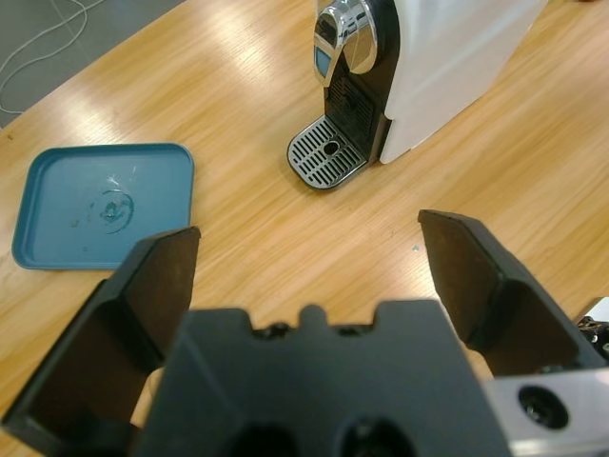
nearer item, the spot at 81,122 vs the slotted drip grate at 327,156: The slotted drip grate at 327,156
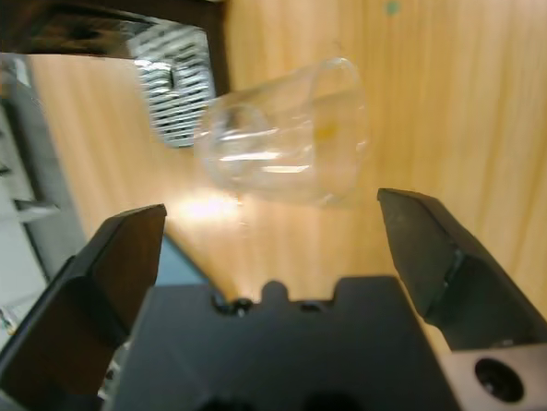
nearer item, the spot at 34,114 vs the spot at 481,161: The spot at 481,161
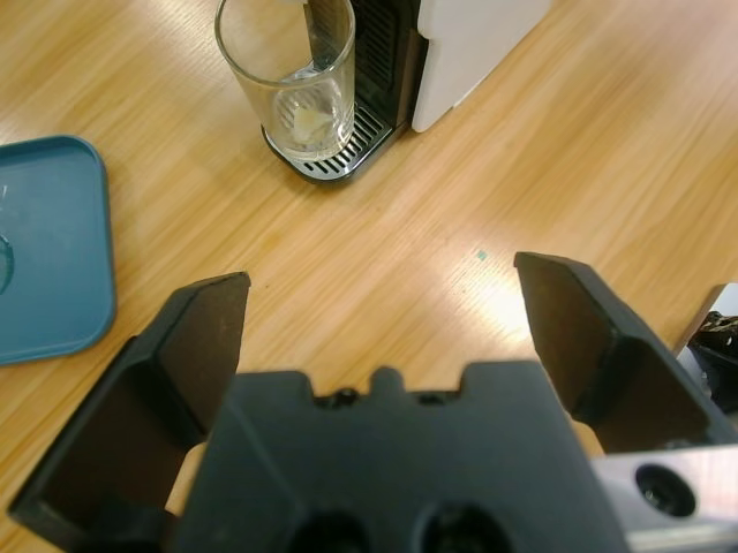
nearer item, the spot at 409,99 vs the spot at 531,19: The spot at 409,99
